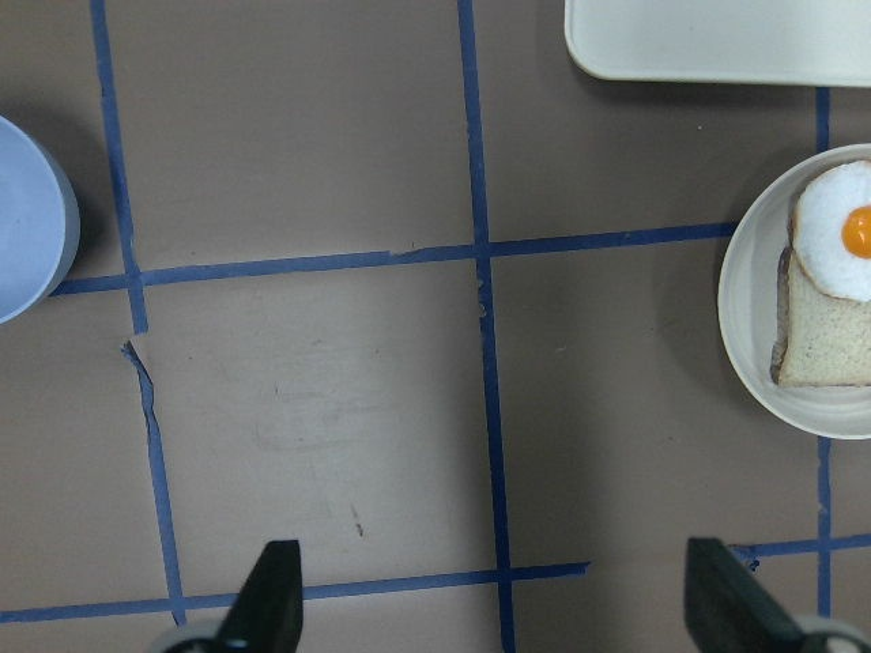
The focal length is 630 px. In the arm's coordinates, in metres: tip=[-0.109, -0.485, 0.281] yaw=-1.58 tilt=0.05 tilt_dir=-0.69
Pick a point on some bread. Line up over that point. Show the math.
Bread: at (824, 329)
Going straight down, the gripper lands at: (446, 380)
Error right in the picture ≈ 0.259 m
Error up in the picture ≈ 0.032 m
Picture right, in the arm's axes = (cos(yaw), sin(yaw)) = (cos(-1.58), sin(-1.58)) = (-0.009, -1.000)
Picture up, in the arm's axes = (-sin(yaw), cos(yaw)) = (1.000, -0.009)
Move = error right · picture right + error up · picture up = 0.259 · (-0.009, -1.000) + 0.032 · (1.000, -0.009) = (0.030, -0.259) m
New position = tip + move = (-0.109, -0.485) + (0.030, -0.259) = (-0.079, -0.744) m
Length of the move = √(0.030² + (-0.259)²) = 0.261 m
Lined up before the move (within 0.02 m)? 0.261 ≥ 0.02, so no
